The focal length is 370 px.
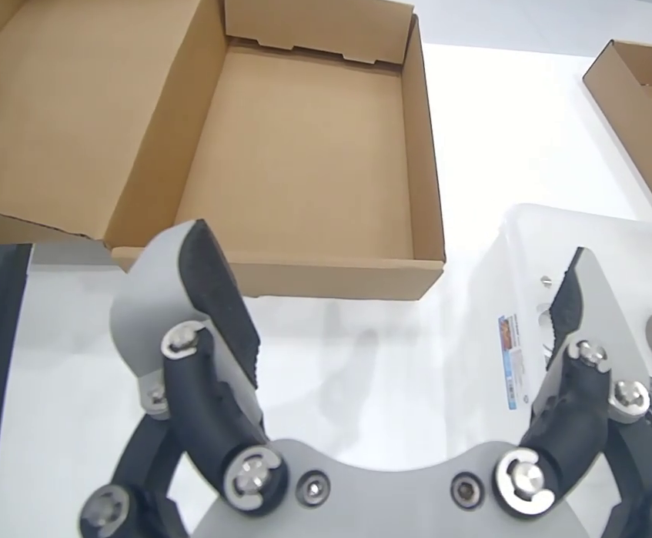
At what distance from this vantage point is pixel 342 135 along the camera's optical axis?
14.93 inches

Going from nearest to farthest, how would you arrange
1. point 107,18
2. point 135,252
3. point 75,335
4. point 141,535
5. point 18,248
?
point 141,535, point 135,252, point 75,335, point 18,248, point 107,18

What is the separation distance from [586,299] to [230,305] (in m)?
0.097

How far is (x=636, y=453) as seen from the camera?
0.070m

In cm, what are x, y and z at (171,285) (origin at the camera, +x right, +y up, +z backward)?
(-3.5, -0.4, -8.9)

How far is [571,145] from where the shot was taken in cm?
40.7

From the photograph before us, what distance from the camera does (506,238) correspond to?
240mm

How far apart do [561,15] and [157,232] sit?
1980 millimetres

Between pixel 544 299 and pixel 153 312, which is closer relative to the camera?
pixel 153 312

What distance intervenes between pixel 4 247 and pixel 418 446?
0.359 m

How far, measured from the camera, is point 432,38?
4.100ft

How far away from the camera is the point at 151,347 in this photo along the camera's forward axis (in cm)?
9.0

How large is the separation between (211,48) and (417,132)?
235 mm

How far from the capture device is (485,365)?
0.294m

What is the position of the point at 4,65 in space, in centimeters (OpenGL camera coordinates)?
(-30.5, 19.0, -34.4)

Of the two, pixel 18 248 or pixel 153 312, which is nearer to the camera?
pixel 153 312

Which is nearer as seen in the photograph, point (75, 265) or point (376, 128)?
point (75, 265)

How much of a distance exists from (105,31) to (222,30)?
11.8cm

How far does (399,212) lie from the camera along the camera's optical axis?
1.131ft

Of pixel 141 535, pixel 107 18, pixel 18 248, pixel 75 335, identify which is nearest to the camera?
pixel 141 535

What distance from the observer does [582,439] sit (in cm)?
6.6

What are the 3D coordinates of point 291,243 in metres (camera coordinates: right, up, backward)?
(-0.030, 0.022, -0.325)

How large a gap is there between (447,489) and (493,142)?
42.0 centimetres
